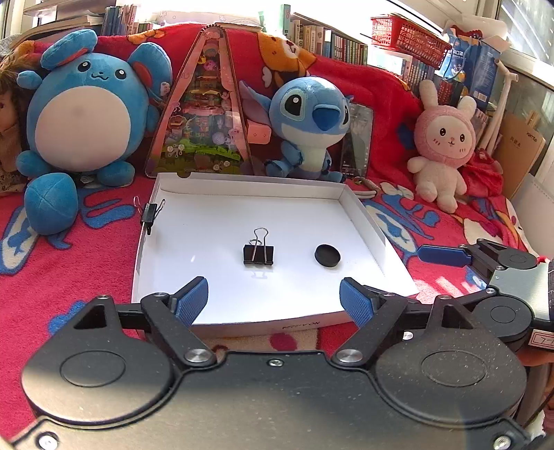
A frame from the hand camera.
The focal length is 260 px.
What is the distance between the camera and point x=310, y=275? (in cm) 29.5
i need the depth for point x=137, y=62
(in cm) 28.9
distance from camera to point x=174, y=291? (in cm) 23.4
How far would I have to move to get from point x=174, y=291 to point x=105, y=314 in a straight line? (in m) 0.169
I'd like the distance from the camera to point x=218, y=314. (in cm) 22.9
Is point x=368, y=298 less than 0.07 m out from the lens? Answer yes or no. No.
